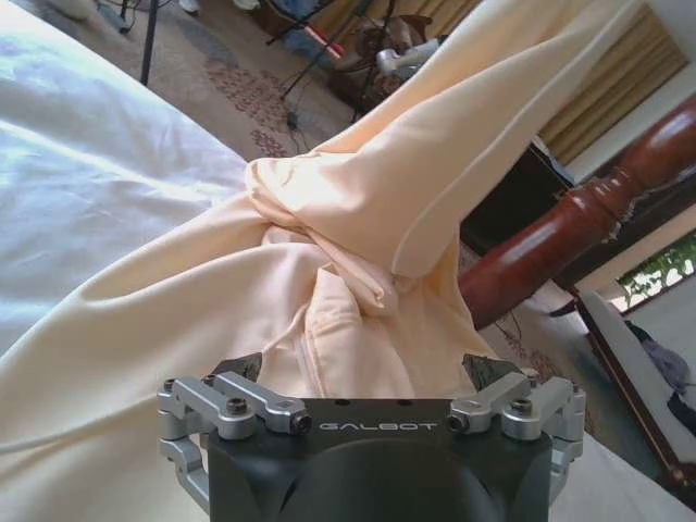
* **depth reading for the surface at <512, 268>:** 66 centimetres
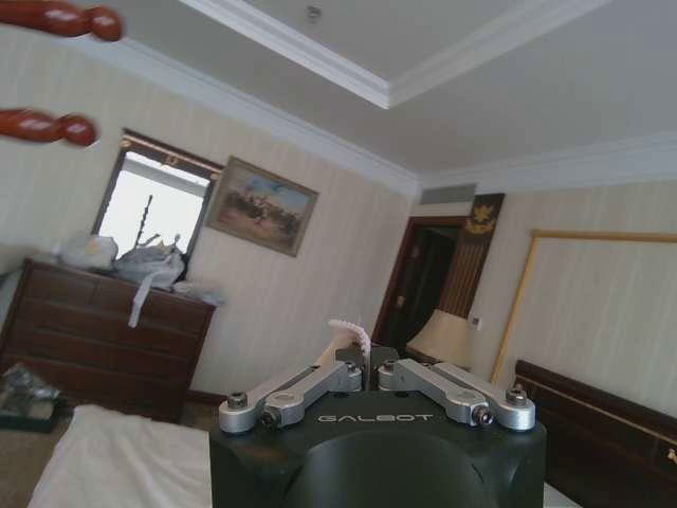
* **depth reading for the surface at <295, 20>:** 233 centimetres
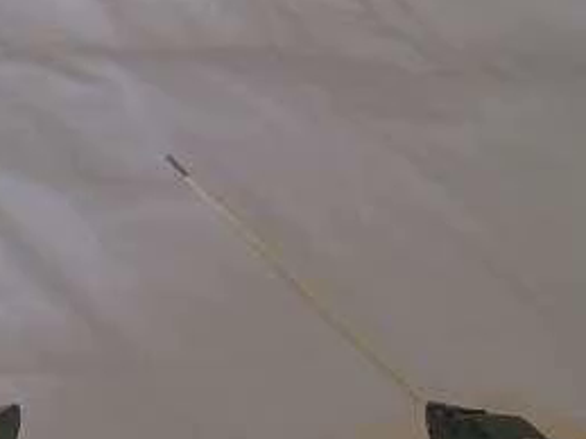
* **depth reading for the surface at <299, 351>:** 40 centimetres
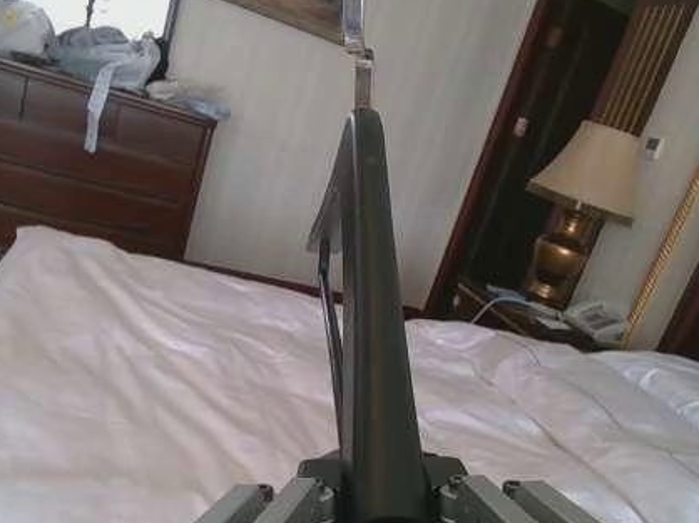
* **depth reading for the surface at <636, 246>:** 267 centimetres
